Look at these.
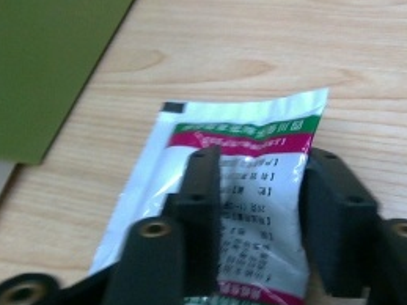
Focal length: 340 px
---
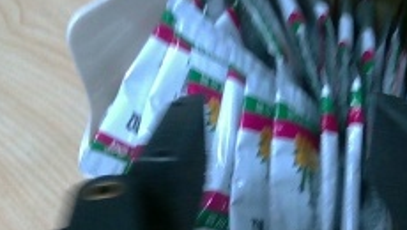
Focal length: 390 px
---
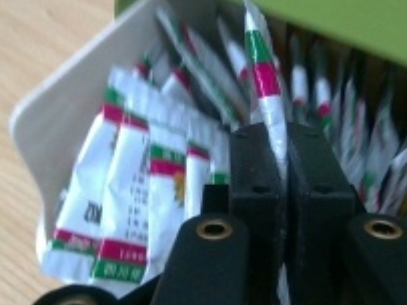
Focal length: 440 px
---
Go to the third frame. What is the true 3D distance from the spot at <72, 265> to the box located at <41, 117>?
Approximately 5.3 centimetres.
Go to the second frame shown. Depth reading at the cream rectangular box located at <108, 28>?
It's about 15.1 centimetres away.
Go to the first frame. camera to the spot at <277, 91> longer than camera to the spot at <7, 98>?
yep
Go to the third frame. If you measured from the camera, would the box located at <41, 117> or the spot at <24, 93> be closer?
That's the box located at <41, 117>.
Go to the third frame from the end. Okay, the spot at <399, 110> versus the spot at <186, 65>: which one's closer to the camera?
The nearer one is the spot at <399, 110>.
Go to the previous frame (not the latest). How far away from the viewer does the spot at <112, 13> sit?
Roughly 14.8 centimetres.
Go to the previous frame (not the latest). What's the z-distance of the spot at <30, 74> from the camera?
Depth: 28.0 centimetres.
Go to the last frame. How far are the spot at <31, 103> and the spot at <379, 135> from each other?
The distance is about 12.1 centimetres.
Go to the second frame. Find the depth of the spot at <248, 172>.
It's 14.3 centimetres away.
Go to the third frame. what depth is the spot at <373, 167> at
15.0 centimetres or so.
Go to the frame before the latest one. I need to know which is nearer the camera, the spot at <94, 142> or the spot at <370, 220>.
That's the spot at <370, 220>.
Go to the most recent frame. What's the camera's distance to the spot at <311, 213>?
Somewhere near 7.4 centimetres.
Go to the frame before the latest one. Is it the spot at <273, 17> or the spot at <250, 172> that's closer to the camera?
The spot at <250, 172> is closest.
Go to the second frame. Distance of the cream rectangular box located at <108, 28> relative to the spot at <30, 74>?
Around 15.3 centimetres, point to point.
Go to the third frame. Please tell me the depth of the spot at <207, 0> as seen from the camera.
That's 20.4 centimetres.
